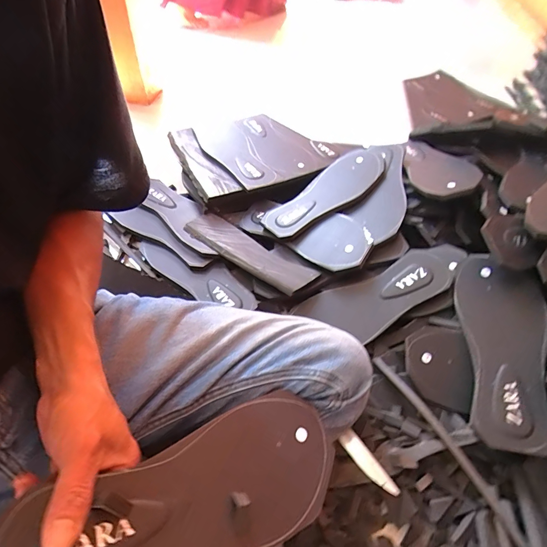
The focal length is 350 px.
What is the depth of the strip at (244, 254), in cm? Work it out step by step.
Endpoints: (190, 221), (305, 285)
Actual size ≈ 22.2 cm
Size in the image = √((305 − 190)² + (285 − 221)²) = 132 px
Depth = focal length × actual size ÷ size in the image = 350 × 22.2 ÷ 132 = 58.9 cm
